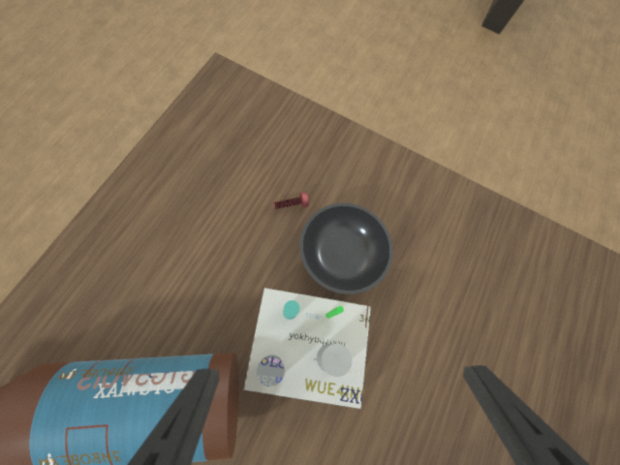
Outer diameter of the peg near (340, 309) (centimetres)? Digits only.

0.5

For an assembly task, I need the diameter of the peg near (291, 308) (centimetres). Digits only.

1.1

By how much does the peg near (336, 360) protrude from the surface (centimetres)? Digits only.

2.9

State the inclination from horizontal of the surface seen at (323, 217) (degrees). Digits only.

58

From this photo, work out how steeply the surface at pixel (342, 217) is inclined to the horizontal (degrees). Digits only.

52

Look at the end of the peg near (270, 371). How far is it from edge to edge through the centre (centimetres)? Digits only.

1.8

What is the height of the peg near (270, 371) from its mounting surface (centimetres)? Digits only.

2.9

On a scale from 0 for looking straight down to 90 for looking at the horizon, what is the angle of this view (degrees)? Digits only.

19

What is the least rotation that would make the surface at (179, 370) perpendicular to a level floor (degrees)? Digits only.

42

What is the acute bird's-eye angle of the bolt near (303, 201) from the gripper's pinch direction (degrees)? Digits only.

14

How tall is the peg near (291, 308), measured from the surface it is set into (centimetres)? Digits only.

3.3

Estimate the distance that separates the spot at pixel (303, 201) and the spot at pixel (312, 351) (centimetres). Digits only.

13.7

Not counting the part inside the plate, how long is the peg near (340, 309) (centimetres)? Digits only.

5.1

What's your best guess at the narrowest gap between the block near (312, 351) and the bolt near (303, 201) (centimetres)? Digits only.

8.0

